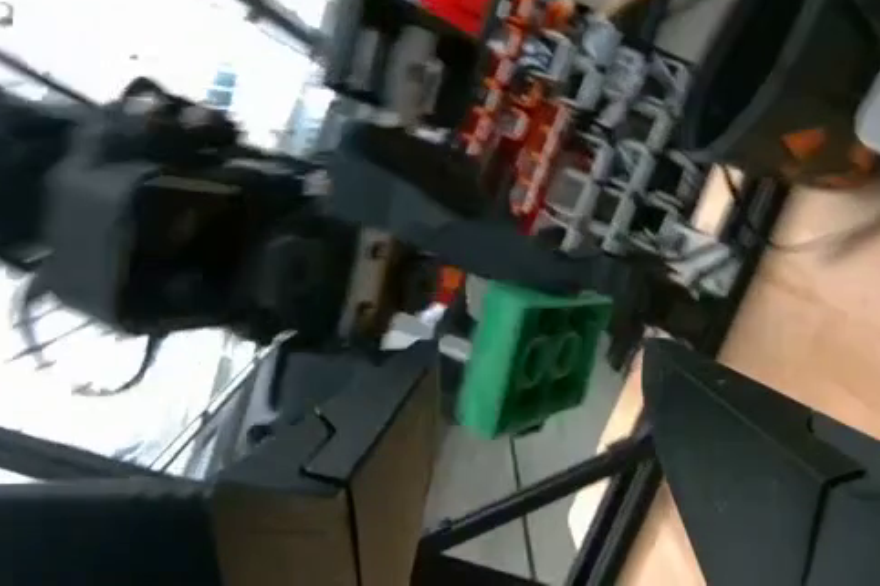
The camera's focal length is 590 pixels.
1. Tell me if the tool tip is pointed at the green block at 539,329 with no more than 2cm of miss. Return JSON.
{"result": true}
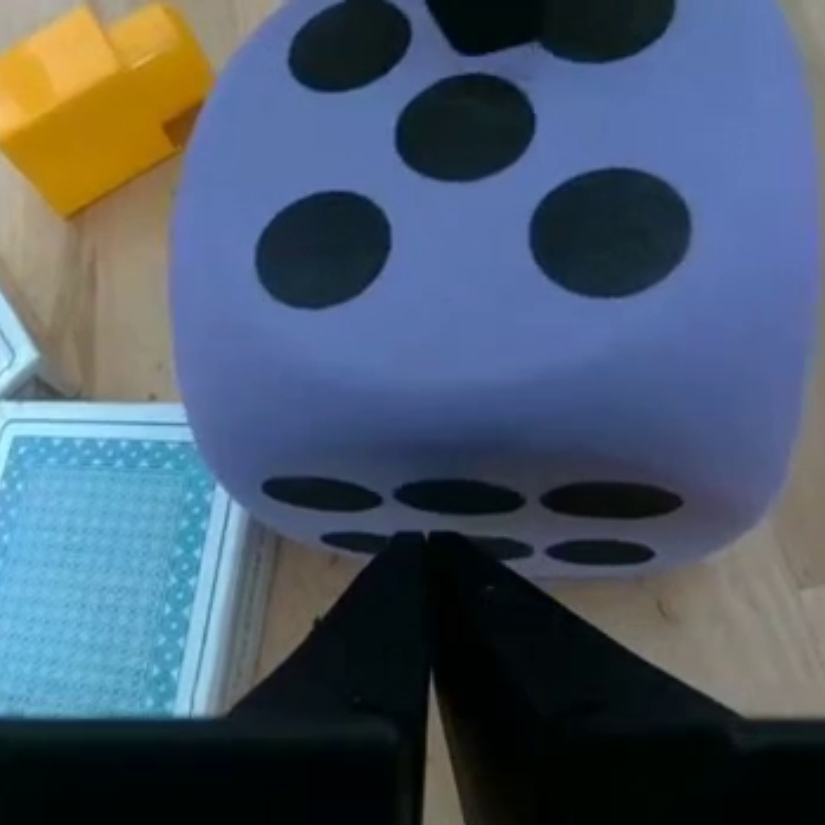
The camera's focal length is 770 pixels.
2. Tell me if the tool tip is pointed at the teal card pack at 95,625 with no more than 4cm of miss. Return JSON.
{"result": false}
